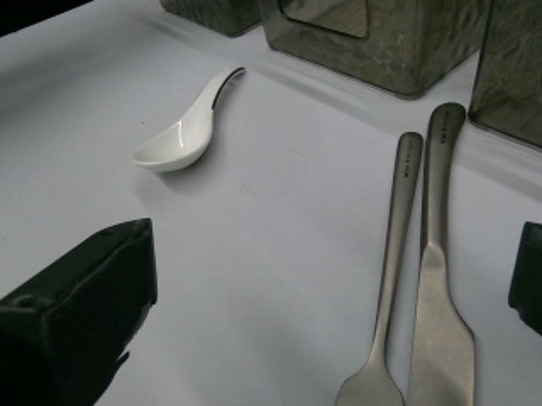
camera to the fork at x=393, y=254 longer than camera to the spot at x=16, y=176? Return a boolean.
False
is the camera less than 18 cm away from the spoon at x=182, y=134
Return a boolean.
False
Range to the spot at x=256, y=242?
0.181 m.
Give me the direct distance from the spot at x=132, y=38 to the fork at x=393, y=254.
0.365 m.
